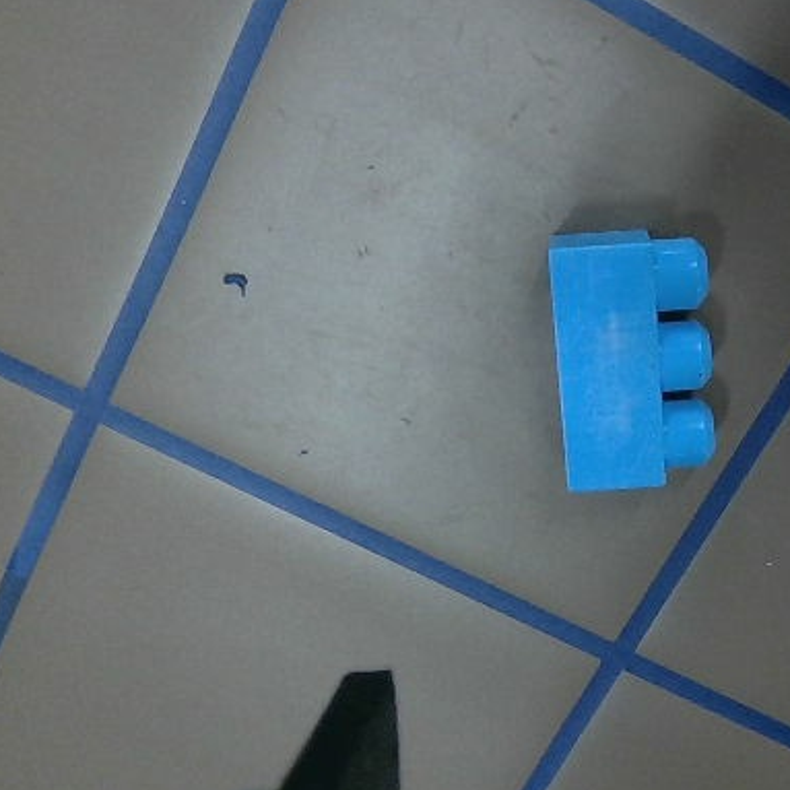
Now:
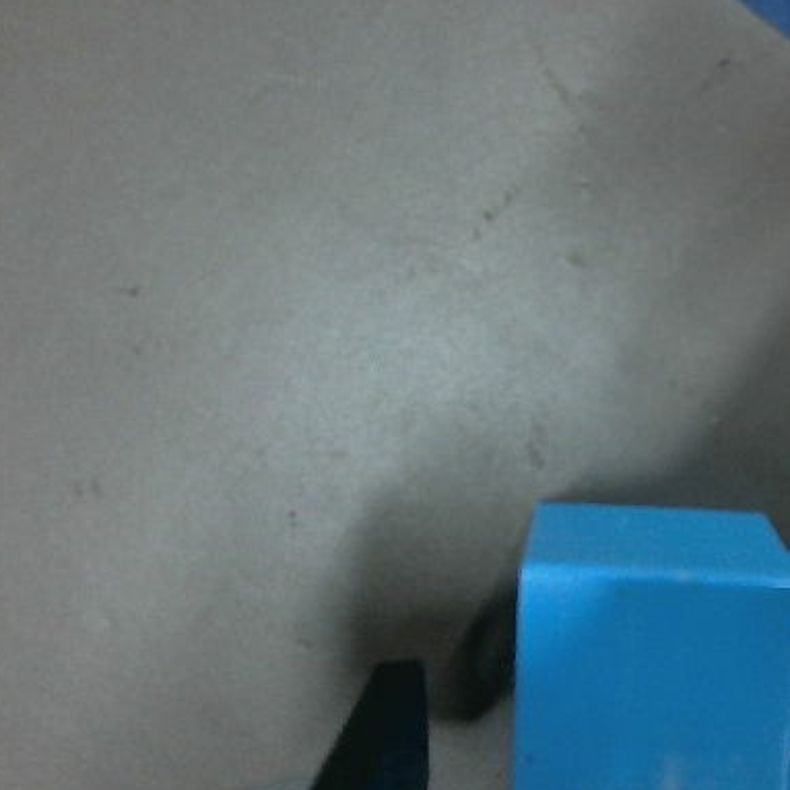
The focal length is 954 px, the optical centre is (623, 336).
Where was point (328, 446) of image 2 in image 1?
[461, 222]
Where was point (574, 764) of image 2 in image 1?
[576, 321]
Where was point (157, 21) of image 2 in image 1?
[366, 51]
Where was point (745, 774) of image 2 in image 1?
[639, 318]
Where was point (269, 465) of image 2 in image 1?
[437, 233]
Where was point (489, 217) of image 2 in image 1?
[514, 118]
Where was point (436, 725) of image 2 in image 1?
[521, 335]
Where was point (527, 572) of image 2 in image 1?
[550, 252]
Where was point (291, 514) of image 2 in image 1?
[449, 253]
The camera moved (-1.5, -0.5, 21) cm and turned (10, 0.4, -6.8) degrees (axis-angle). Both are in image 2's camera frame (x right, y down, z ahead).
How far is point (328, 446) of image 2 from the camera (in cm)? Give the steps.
Same point in image 1: (461, 222)
Lens distortion: small
Without the rotation = (461, 222) rotated by (-10, -0.4, 6.8) degrees = (460, 370)
Disparity in x = 460 - 328 = 132 px
Pixels from centre = 460 - 623 = -163 px
Depth = (focal length * move right - pixels from centre * move ahead) / disparity = (954 * (-1.5) - (-163) * 21) / 132 = (-1431 - (-3423)) / 132 = 1992 / 132 = 15.1 cm
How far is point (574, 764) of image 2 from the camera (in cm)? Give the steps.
Same point in image 1: (576, 321)
Lens distortion: small
Without the rotation = (576, 321) rotated by (-10, -0.4, 6.8) degrees = (561, 482)
Disparity in y = 482 - 764 = -282 px
Pixels from centre = 482 - 336 = 146 px
Depth = (focal length * move down - pixels from centre * move ahead) / disparity = (954 * (-0.5) - 146 * 21) / (-282) = (-477 - 3066) / (-282) = -3543 / (-282) = 12.6 cm
